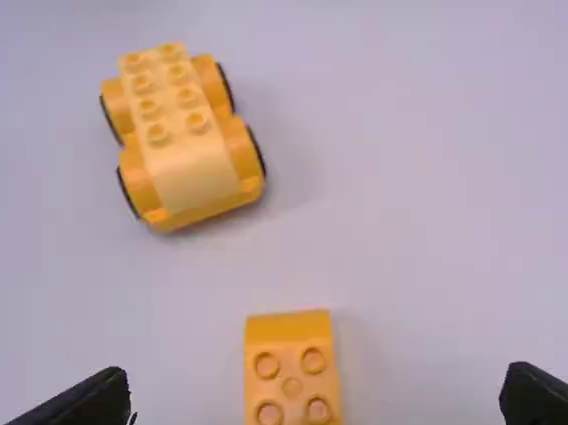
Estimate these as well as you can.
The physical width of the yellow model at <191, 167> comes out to 5.2 centimeters.
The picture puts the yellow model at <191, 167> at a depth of 15.7 centimeters.
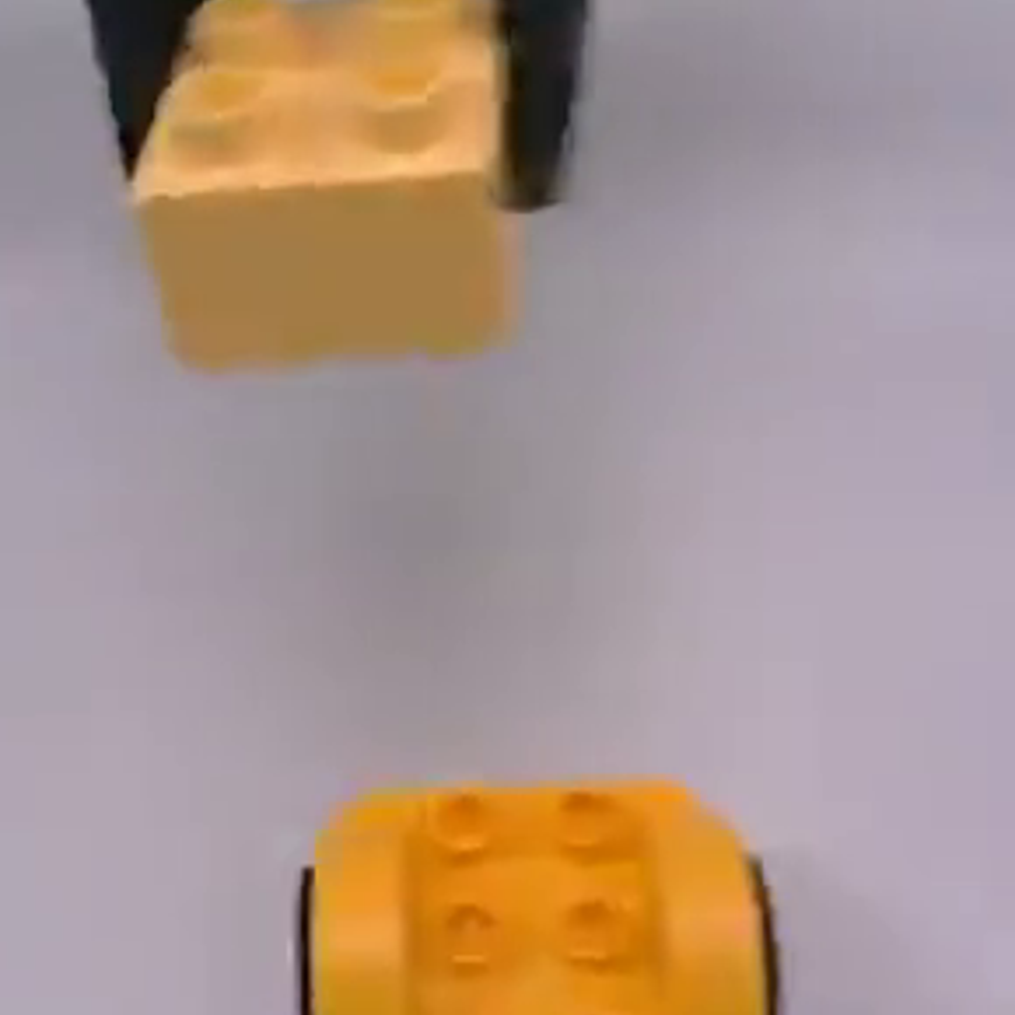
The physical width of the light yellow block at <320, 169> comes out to 3.1 centimeters.
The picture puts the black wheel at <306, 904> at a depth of 17.8 centimeters.
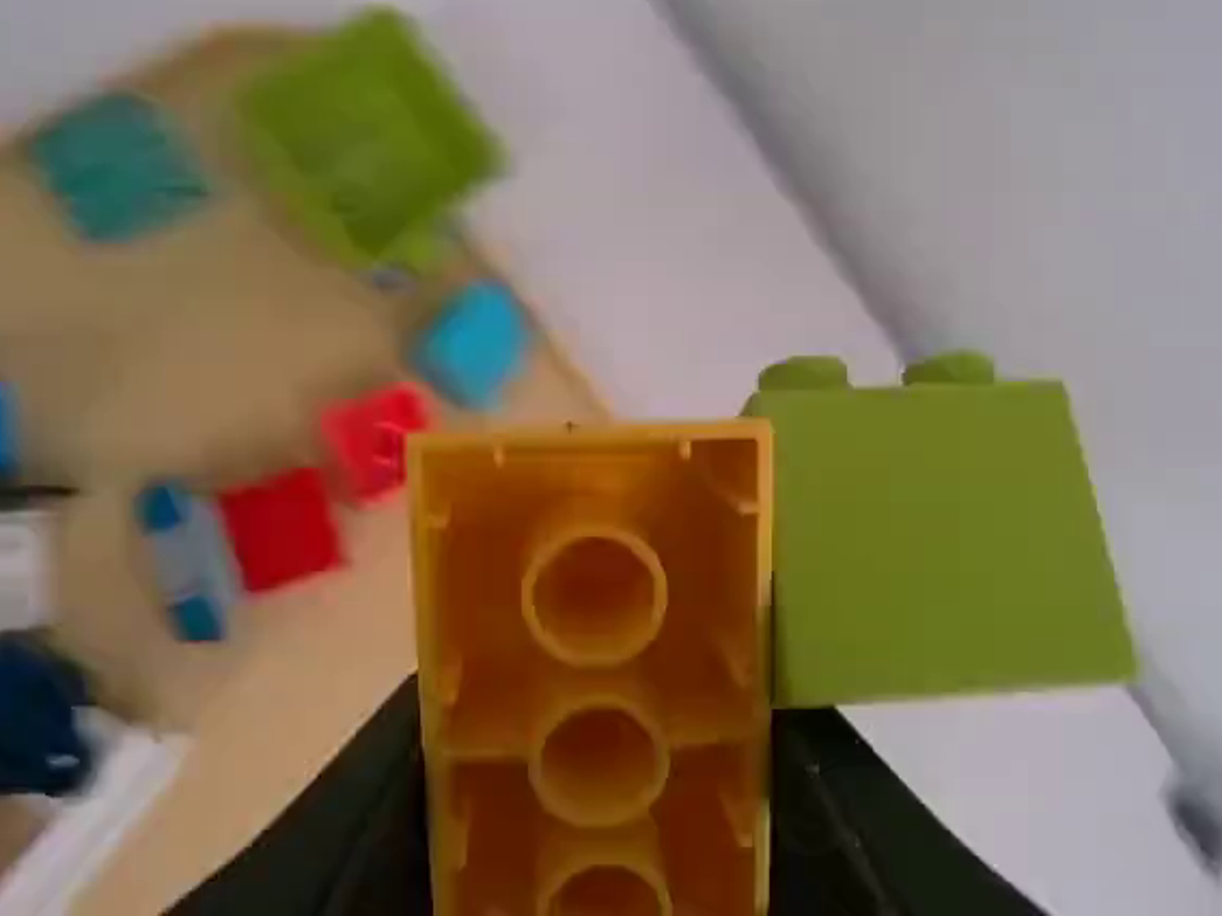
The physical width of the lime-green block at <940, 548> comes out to 3.2 centimeters.
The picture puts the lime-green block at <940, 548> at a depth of 7.8 centimeters.
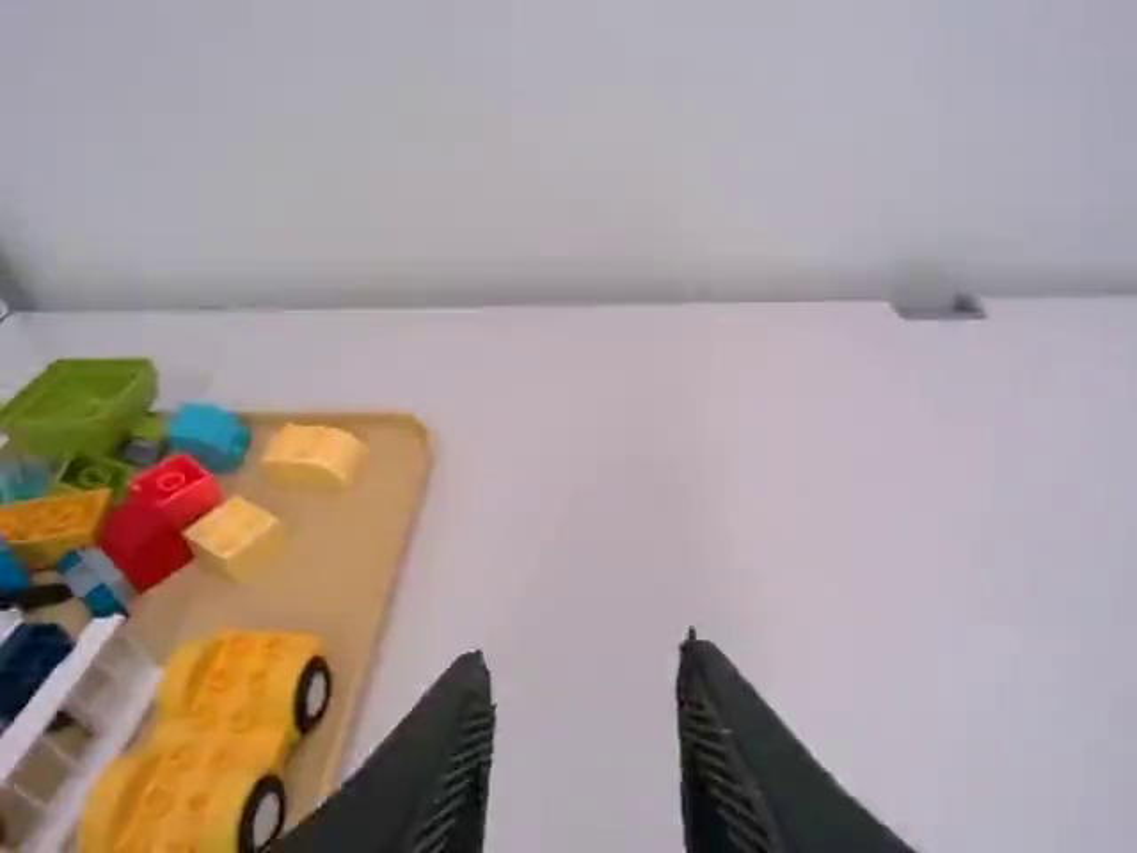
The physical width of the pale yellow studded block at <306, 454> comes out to 5.1 centimeters.
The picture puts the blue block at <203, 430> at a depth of 39.6 centimeters.
